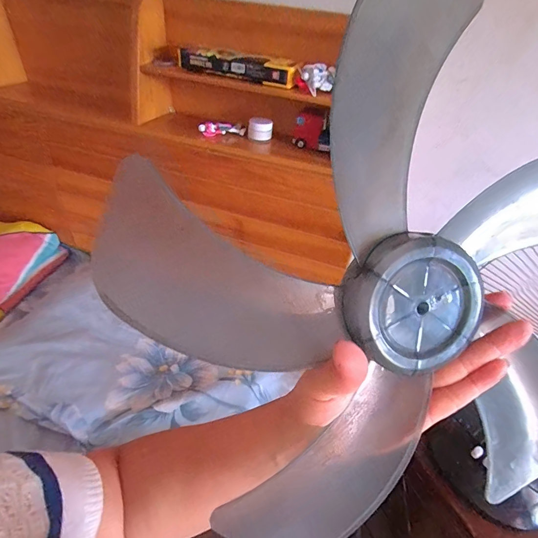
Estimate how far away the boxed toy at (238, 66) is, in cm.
70.5
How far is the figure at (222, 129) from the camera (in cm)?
76.3
